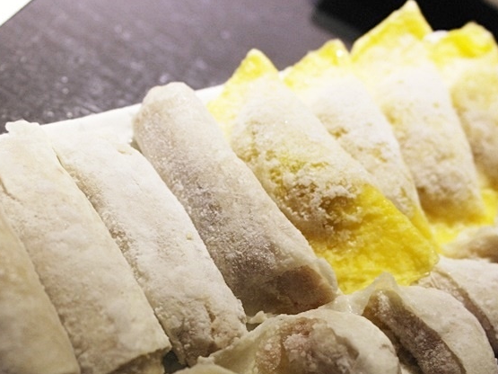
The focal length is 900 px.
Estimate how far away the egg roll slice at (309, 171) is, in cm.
28.0
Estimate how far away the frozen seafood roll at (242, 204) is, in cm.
26.7
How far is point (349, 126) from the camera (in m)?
0.29
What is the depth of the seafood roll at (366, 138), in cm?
30.1
